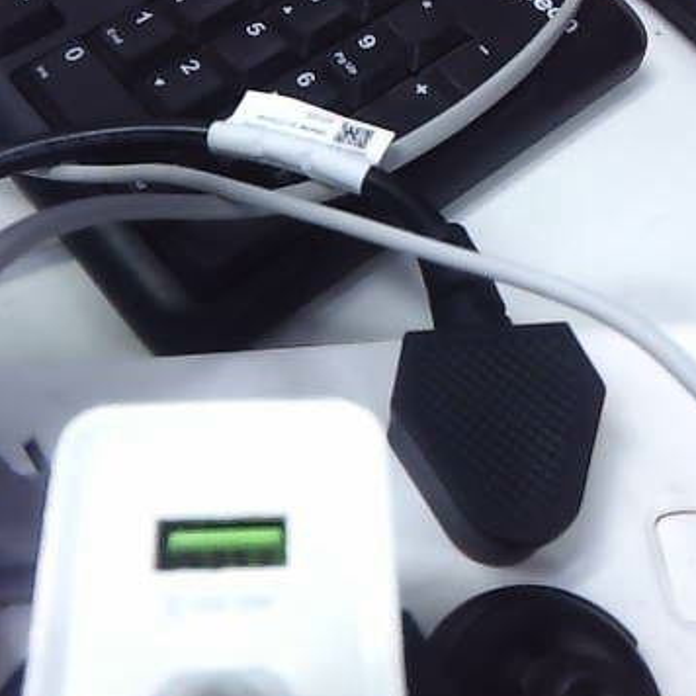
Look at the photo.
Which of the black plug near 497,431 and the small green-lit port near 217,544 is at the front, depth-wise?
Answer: the small green-lit port
